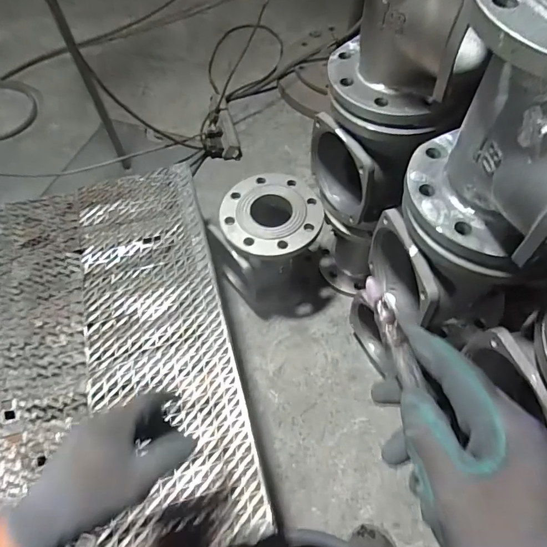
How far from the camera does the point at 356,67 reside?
589mm

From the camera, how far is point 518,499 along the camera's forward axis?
0.21m

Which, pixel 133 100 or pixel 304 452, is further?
pixel 133 100

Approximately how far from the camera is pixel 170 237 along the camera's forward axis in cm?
80.4

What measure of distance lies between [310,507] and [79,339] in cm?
49.8

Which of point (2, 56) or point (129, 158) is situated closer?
point (129, 158)

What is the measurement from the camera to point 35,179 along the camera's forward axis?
1177 millimetres

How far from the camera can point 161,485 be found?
0.58 metres

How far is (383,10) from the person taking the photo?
1.593ft

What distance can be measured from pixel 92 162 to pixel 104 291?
2.120 ft

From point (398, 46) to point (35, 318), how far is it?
0.71 metres

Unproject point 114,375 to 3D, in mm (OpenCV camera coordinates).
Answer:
(-256, 165, 665)

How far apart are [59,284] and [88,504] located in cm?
54.7

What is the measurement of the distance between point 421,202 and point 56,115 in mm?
1388

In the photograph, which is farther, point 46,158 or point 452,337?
point 46,158

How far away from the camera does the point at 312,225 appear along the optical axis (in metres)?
0.76

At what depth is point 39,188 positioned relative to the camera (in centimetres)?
118.1

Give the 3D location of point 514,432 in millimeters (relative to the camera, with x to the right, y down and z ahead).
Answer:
(130, 86, 223)

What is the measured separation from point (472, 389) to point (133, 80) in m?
1.53

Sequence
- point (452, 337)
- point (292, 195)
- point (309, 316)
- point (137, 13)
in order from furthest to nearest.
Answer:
1. point (137, 13)
2. point (309, 316)
3. point (292, 195)
4. point (452, 337)

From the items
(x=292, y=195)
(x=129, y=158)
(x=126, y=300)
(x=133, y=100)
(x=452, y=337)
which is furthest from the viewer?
(x=133, y=100)

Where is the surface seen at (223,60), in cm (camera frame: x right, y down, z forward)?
(-17.2, -74.0, 143.3)

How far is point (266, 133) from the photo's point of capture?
1.24m
